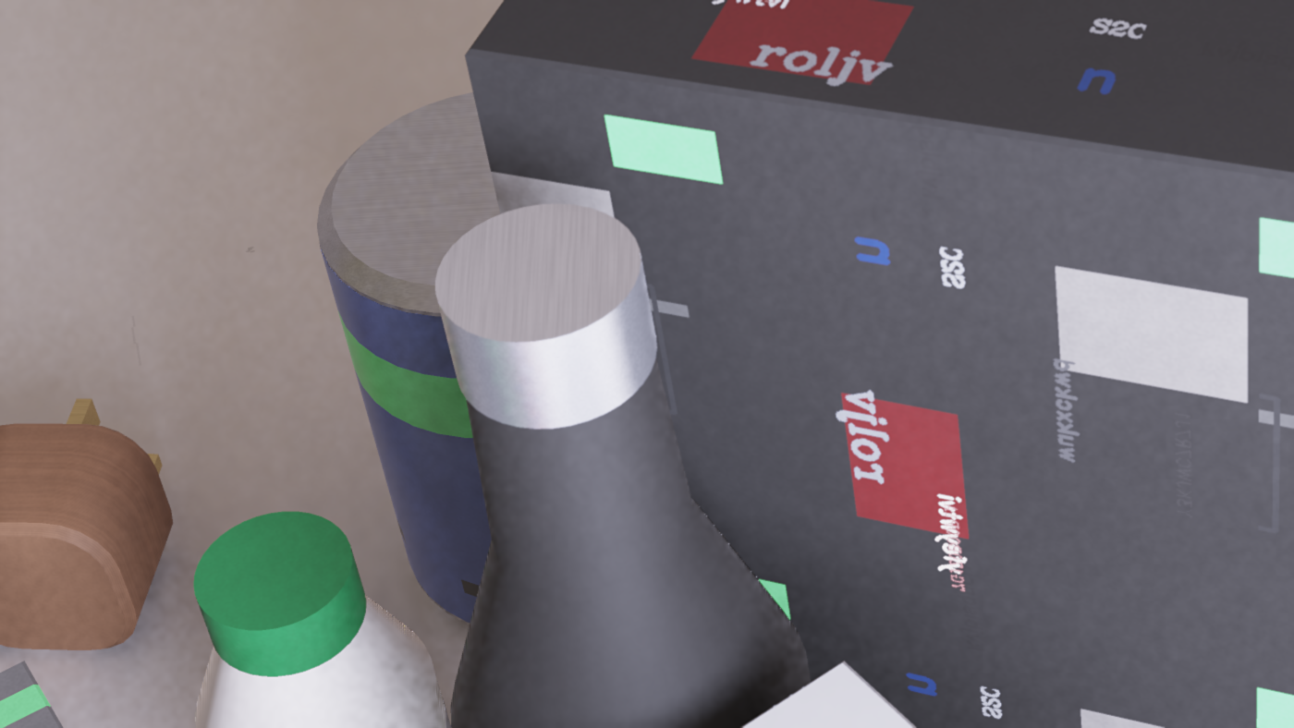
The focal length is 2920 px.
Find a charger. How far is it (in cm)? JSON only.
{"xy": [77, 532], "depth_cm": 66.9}
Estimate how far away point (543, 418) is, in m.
0.420
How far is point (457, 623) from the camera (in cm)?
68.9
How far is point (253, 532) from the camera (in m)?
0.550
